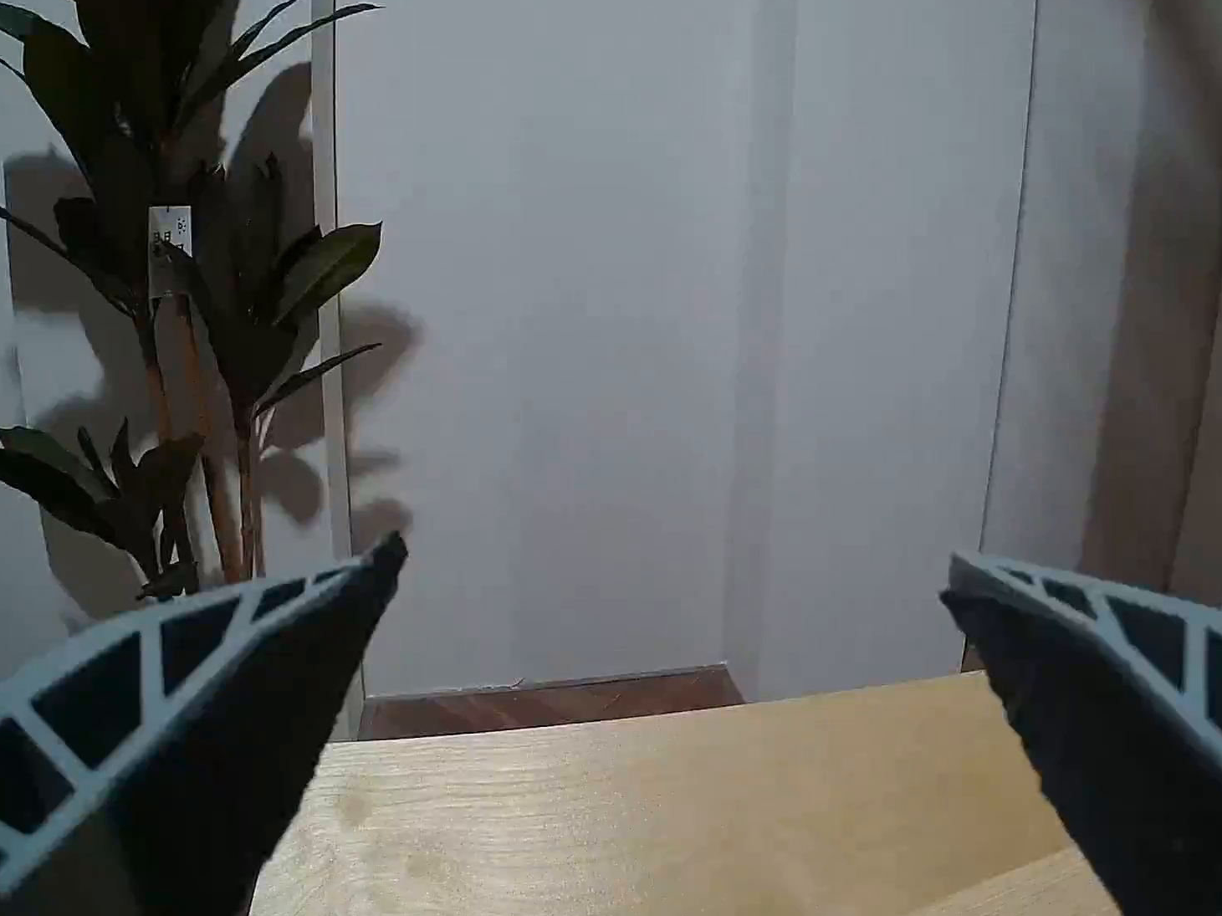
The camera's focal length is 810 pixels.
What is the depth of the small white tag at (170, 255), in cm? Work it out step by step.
Real span: about 12.4 cm
Endpoints: (170, 205), (170, 294)
Span in the image = 294 - 205 = 89 px
Distance from the camera = focal length * real span / span in the image = 810 * 12.4 / 89 = 112.9 cm
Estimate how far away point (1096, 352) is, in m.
1.956
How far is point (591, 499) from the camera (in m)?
1.700
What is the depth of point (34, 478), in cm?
99.8
